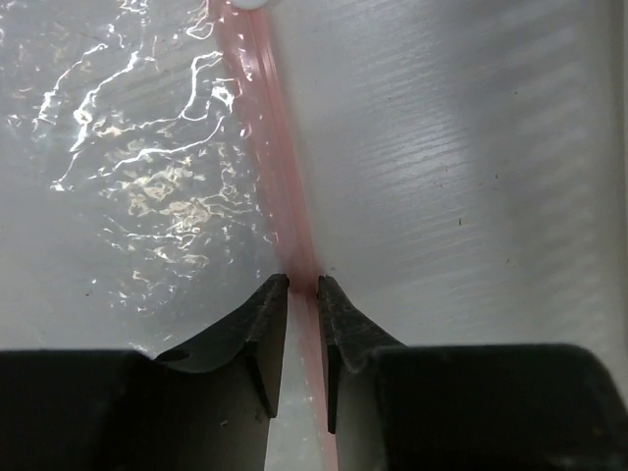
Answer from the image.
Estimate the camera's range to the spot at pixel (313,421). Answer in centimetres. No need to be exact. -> 19
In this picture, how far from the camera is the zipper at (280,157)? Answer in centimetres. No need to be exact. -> 13
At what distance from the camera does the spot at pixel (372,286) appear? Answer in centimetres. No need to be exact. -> 15
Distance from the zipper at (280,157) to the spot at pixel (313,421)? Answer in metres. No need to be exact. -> 0.13
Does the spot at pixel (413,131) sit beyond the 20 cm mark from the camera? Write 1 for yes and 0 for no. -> 0
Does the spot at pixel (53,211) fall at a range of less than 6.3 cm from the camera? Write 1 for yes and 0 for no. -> 0
